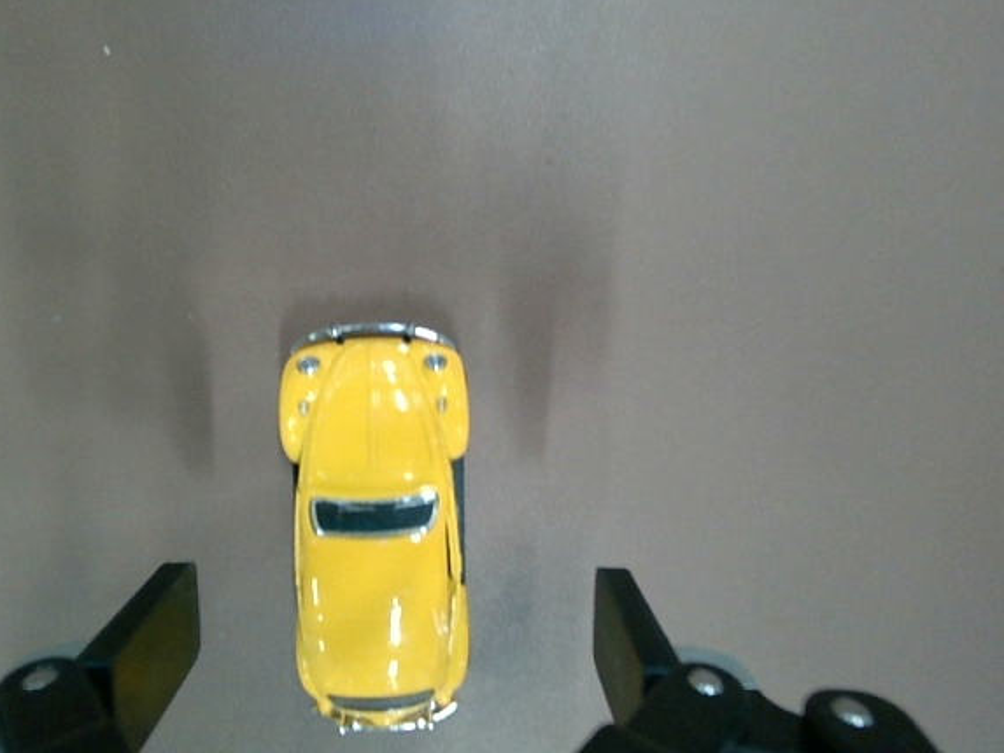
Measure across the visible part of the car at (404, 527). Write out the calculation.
Physical span ≈ 4.1 cm
Edge pixels: (295, 527), (463, 527)
Span in the image = 463 − 295 = 168 px
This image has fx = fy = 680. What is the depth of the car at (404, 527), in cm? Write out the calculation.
Depth = focal length × physical span / span in the image = 680 × 4.1 / 168 = 16.6 cm
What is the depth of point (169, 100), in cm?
17.0
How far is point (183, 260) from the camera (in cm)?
17.6
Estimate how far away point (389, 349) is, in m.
0.17
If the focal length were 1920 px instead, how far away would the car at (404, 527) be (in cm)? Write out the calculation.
Depth = focal length × physical span / span in the image = 1920 × 4.1 / 168 = 46.9 cm
